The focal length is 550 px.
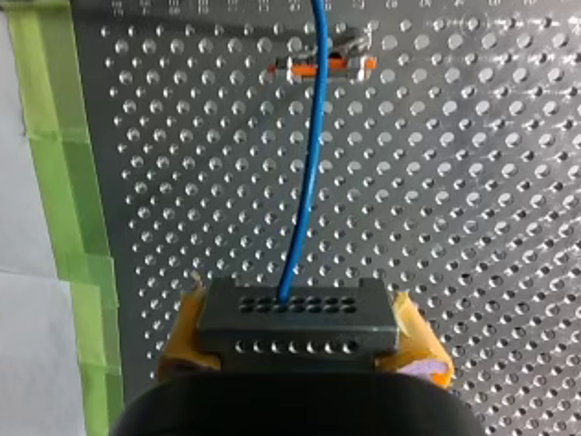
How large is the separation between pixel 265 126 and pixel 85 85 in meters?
0.133

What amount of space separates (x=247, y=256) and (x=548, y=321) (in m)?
0.223

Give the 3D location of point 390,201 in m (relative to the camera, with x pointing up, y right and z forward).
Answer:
(0.011, 0.070, 0.385)

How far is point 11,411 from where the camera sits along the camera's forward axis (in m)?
0.535

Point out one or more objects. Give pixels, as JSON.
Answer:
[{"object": "orange-tipped clip", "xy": [335, 63]}]

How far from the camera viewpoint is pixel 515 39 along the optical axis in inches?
13.27

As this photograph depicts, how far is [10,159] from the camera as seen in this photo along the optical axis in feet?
1.411

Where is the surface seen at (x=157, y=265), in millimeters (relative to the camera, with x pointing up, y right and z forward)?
(-38, -106, 438)

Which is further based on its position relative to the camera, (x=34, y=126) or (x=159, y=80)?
(x=34, y=126)

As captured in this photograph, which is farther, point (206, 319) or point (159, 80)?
point (159, 80)

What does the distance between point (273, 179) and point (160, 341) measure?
0.177 metres

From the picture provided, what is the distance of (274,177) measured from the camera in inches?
15.52

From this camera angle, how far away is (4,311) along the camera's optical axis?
1.601 ft

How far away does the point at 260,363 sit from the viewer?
0.122 m

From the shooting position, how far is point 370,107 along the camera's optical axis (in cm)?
36.6

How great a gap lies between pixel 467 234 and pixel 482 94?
0.094 metres

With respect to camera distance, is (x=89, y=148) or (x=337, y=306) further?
(x=89, y=148)

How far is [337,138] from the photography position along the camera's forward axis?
37.6 cm
